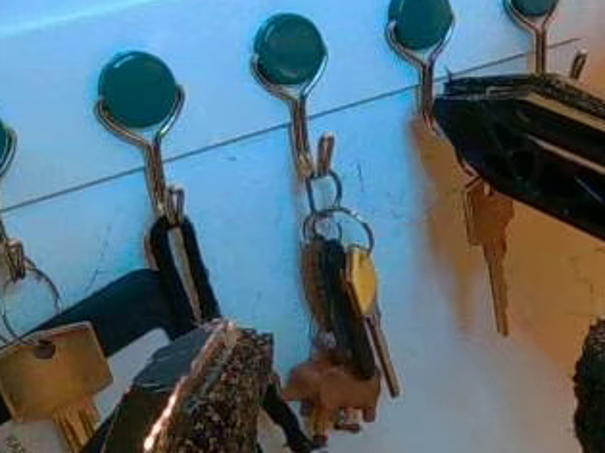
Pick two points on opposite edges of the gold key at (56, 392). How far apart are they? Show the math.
Physical size ≈ 2.5 cm
Endpoints: (12, 412), (109, 370)
Size in pixels = √((109 − 12)² + (412 − 370)²) = 106 px
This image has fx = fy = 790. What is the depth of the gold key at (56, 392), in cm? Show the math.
Distance from the camera = focal length × physical size / size in pixels = 790 × 2.5 / 106 = 18.6 cm
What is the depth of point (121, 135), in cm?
19.5
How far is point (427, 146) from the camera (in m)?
0.241
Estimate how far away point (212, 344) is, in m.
0.102
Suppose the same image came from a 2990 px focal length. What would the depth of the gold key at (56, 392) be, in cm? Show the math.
Distance from the camera = focal length × physical size / size in pixels = 2990 × 2.5 / 106 = 70.5 cm
